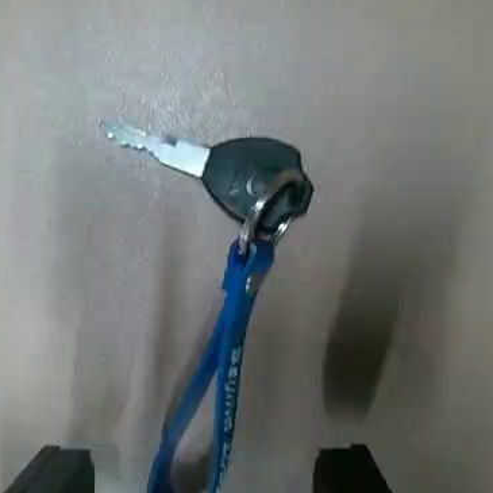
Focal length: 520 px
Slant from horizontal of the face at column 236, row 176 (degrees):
19 degrees
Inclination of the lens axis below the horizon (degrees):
86 degrees
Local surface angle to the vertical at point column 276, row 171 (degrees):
62 degrees
